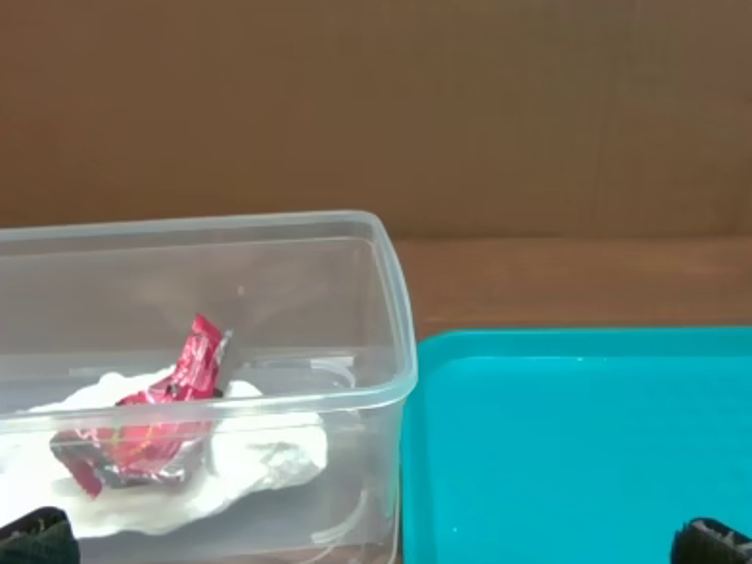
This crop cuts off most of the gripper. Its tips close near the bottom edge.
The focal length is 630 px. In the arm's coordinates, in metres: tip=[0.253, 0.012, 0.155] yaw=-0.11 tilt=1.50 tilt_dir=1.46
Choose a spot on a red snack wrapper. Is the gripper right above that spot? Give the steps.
Red snack wrapper: pixel (114, 457)
Going straight down, the gripper lands: below the picture
Error right in the picture: about -0.113 m
Error up in the picture: about 0.134 m
Picture right, in the arm's axes = (cos(yaw), sin(yaw)) = (cos(-0.11), sin(-0.11)) = (0.994, -0.110)
Picture up, in the arm's axes = (-sin(yaw), cos(yaw)) = (0.110, 0.994)
Move = error right * picture right + error up * picture up = -0.113 * (0.994, -0.110) + 0.134 * (0.110, 0.994) = (-0.098, 0.146) m
New position = tip + move = (0.253, 0.012) + (-0.098, 0.146) = (0.155, 0.158) m
Distance to move = sqrt((-0.098)^2 + 0.146^2) = 0.176 m
Lined up (within 0.02 m)? 0.176 >= 0.02, so no
